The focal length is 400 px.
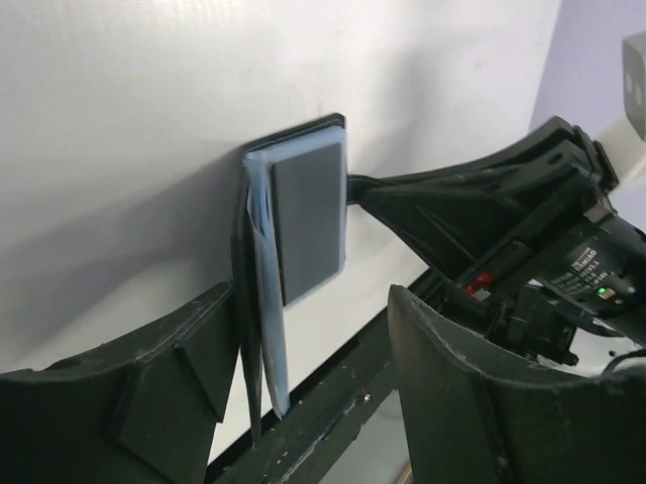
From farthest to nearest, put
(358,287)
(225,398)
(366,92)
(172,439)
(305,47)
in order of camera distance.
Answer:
(358,287) → (366,92) → (305,47) → (225,398) → (172,439)

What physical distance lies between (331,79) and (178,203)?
110mm

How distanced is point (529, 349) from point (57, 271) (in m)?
0.42

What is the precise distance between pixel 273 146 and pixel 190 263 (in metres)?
0.07

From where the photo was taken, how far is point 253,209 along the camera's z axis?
0.18 m

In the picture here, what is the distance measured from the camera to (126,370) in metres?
0.07

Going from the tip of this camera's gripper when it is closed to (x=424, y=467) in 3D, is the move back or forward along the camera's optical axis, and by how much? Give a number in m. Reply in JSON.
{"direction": "back", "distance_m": 0.059}

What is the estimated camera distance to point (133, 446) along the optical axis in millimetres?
68

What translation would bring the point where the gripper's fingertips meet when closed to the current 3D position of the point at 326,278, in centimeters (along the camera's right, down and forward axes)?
(0.7, 0.7, 9.9)

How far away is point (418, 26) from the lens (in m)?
0.27

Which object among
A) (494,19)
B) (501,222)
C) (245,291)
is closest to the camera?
(245,291)

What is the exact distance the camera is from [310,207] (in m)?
0.21

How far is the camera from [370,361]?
38.5 cm

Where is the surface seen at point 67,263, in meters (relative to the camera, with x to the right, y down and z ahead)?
(-0.089, 0.008, 0.136)

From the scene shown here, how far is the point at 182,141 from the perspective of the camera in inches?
6.14

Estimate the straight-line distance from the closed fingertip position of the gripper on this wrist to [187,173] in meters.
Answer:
0.07

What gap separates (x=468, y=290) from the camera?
238 millimetres

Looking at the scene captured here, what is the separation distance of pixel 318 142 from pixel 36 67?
0.395ft

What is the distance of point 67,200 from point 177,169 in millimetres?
42

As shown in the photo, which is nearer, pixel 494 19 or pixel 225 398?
pixel 225 398

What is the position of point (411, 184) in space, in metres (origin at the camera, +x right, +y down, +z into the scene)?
(0.054, -0.035, 0.239)

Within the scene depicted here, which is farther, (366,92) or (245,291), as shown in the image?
(366,92)

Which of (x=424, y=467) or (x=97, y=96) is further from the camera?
(x=97, y=96)

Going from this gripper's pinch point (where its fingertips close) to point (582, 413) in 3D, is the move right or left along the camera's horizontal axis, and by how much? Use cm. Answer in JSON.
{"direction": "right", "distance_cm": 3.1}

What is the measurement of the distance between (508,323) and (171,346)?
0.42m

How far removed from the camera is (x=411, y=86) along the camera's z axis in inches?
11.18

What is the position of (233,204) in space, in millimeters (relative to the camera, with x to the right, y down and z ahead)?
(-42, -18, 187)
